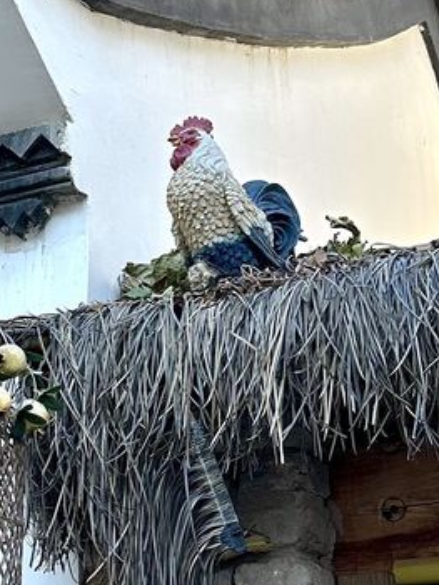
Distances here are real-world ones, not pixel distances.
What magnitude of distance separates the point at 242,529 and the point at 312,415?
314 mm

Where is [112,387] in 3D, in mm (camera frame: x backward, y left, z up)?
(-2133, 176, -157)

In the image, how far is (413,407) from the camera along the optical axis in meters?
2.02

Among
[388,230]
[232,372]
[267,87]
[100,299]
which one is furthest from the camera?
[388,230]

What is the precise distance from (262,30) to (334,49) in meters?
0.59

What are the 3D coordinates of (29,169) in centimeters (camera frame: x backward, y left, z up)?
(-272, 40, 26)

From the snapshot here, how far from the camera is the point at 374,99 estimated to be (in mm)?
4384

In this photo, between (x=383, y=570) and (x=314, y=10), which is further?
(x=314, y=10)

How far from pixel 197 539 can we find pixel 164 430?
186 mm

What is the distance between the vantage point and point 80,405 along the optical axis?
7.04ft

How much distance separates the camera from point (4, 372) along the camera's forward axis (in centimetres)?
203

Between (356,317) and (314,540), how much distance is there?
0.48 metres

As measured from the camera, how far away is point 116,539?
2.11m

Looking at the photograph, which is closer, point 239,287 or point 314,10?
point 239,287

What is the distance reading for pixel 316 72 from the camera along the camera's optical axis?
12.9ft

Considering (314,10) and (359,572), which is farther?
(314,10)

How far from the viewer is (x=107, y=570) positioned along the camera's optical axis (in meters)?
2.21

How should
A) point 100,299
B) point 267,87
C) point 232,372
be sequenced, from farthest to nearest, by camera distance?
point 267,87 → point 100,299 → point 232,372

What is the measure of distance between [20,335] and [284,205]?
0.82 meters

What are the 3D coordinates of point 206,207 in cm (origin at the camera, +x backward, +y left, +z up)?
(-244, 3, 16)

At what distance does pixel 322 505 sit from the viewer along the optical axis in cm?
239

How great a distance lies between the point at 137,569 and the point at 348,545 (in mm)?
468

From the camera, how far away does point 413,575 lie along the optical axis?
2.39 meters
